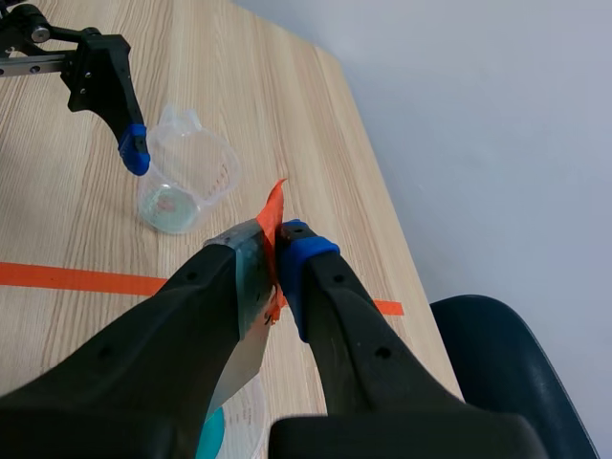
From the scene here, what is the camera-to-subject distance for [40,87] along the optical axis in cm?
41.4

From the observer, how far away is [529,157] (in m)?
0.89

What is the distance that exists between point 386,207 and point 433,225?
1.568ft

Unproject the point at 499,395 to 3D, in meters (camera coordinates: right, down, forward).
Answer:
(0.263, 0.235, 0.518)

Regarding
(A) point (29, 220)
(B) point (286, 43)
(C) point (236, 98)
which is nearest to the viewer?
(A) point (29, 220)

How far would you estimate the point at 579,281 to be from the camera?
102.3cm

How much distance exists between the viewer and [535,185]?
0.92 meters

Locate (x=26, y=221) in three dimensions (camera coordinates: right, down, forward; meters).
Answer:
(-0.254, -0.005, 0.328)

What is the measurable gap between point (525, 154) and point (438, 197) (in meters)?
0.24

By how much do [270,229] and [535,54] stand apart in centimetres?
89.7

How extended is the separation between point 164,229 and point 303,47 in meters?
0.64

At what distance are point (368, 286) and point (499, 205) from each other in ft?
2.09

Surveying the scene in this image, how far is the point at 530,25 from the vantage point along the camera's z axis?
0.75 metres

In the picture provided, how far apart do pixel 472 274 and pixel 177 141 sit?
3.298 ft

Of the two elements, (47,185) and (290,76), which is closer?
(47,185)

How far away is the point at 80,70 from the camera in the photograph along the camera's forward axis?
9.41 inches

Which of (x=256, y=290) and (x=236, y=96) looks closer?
(x=256, y=290)

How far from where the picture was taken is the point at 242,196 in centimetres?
49.0

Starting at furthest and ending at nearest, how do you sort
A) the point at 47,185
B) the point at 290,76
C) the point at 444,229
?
the point at 444,229 → the point at 290,76 → the point at 47,185

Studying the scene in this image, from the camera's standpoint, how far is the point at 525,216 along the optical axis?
3.202 feet

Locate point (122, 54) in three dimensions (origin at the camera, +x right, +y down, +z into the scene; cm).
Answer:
(-12.5, -11.4, 24.4)

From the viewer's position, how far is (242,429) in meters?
0.28

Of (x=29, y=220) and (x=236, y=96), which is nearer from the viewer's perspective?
(x=29, y=220)
